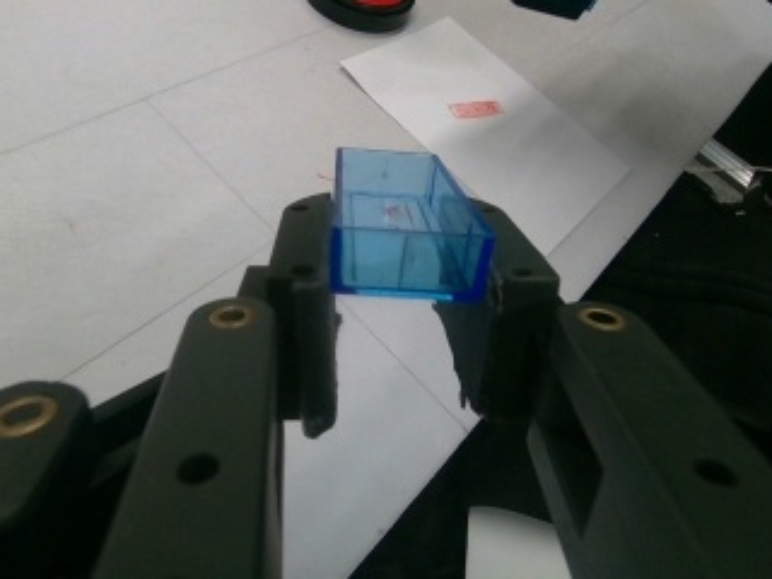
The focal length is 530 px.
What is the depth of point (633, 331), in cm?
7.8
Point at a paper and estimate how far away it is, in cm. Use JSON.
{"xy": [524, 158], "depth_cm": 28.8}
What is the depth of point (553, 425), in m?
0.084
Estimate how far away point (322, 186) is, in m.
0.240
